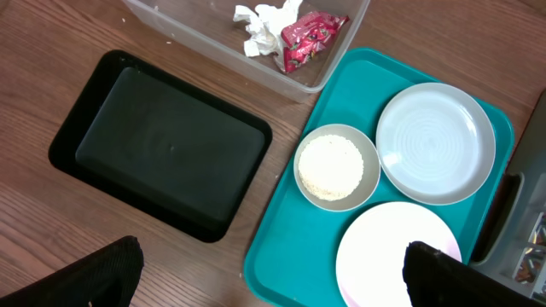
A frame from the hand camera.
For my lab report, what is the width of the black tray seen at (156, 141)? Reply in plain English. About 27.2 cm across.
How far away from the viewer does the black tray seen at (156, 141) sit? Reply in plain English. It's 41.9 cm away.
